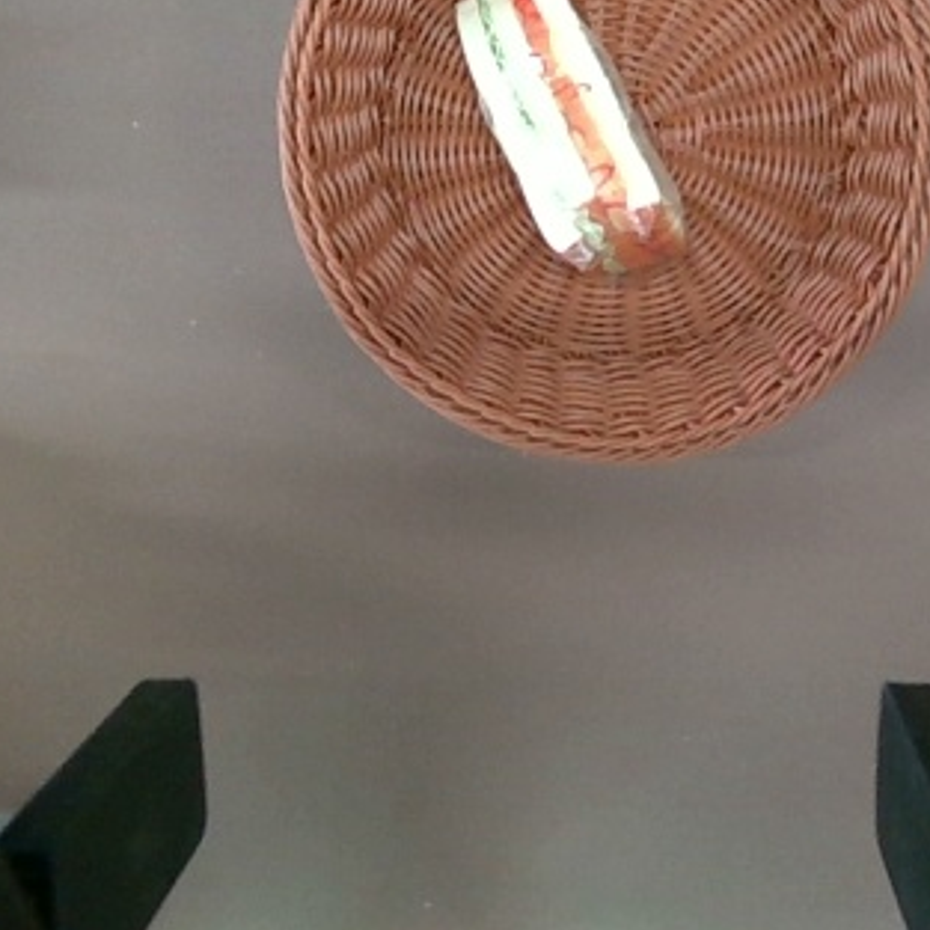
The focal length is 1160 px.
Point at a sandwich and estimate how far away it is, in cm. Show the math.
Pixel: (563, 117)
Edge pixels: (502, 148), (619, 89)
Span in the image = √((619 − 502)² + (148 − 89)²) = 131 px
True span ≈ 5.2 cm
Depth = focal length × true span / span in the image = 1160 × 5.2 / 131 = 46.0 cm
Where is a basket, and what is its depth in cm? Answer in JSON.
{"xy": [806, 170], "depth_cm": 54.3}
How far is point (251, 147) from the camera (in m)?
0.555
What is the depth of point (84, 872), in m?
0.117
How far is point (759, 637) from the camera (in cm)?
61.3
